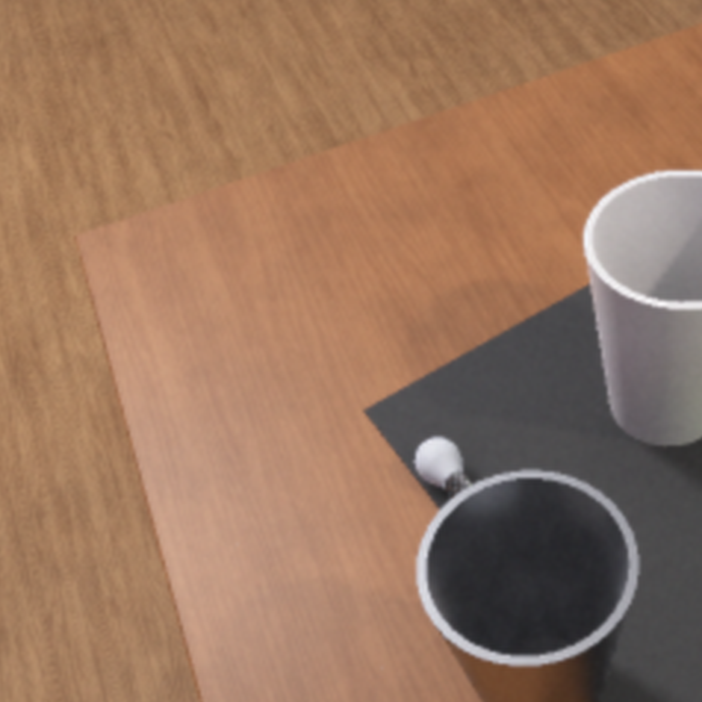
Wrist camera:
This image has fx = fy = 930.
Report the depth value at the cup @ (x=532, y=597). -> 14.2 inches
What's the depth to the bulb @ (x=440, y=467)? -> 17.1 inches
Estimate the distance between the camera and point (x=600, y=116). -> 24.2 inches
What's the range from the camera to point (x=399, y=426)? -> 18.9 inches
In this image, which is closer: point (x=685, y=1) or point (x=541, y=694)? -> point (x=541, y=694)
distance from camera to point (x=600, y=140)? -> 23.6 inches
What's the camera's distance to point (x=87, y=532)? -> 58.9 inches
How far off is point (x=184, y=278) from whoever took this picture? -> 23.2 inches
